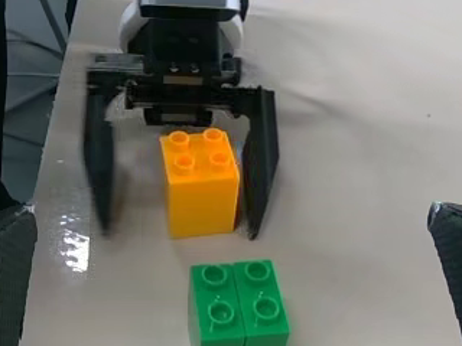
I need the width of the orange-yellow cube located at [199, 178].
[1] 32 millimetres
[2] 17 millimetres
1
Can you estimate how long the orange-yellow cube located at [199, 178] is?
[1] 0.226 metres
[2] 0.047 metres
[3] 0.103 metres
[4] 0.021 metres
2
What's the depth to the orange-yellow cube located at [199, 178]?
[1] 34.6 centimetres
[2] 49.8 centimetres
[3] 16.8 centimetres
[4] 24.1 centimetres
4
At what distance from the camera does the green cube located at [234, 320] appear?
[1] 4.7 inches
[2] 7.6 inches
2
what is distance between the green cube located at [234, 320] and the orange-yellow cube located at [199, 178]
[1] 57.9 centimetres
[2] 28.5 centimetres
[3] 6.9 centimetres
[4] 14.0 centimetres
3
